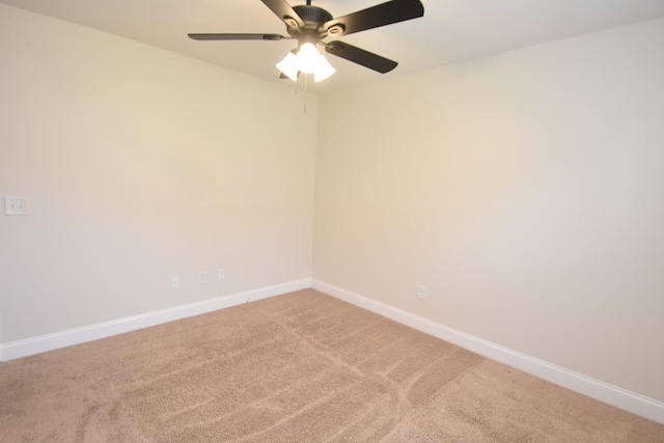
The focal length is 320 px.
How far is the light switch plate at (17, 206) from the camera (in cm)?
222.7
